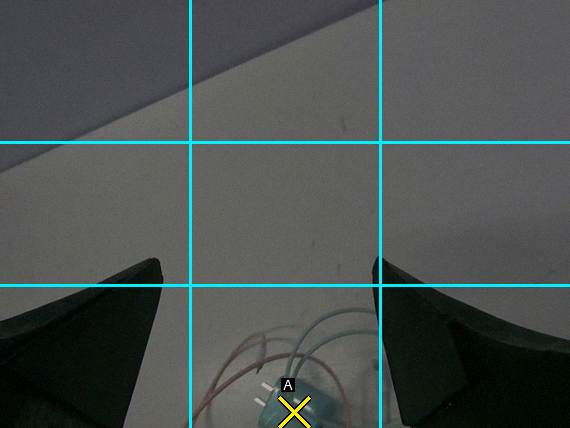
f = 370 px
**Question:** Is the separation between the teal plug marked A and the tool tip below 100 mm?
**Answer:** no

